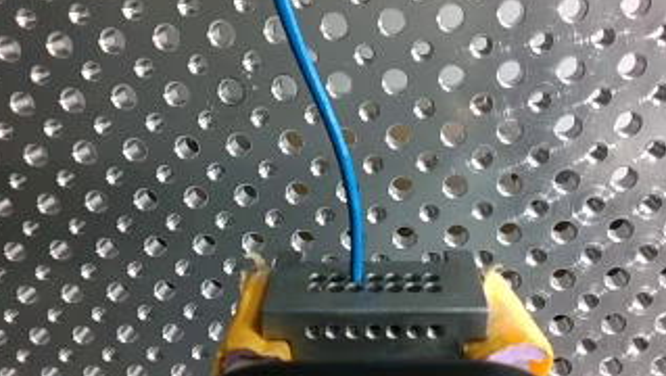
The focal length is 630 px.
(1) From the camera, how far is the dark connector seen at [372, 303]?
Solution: 11.4 cm
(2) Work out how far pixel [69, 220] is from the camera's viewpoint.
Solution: 25.8 cm
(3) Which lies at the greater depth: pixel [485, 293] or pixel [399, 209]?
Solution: Pixel [399, 209]
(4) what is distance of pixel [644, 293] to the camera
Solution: 23.9 cm
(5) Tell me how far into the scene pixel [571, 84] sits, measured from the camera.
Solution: 21.6 cm
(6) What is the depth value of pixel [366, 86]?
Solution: 22.6 cm
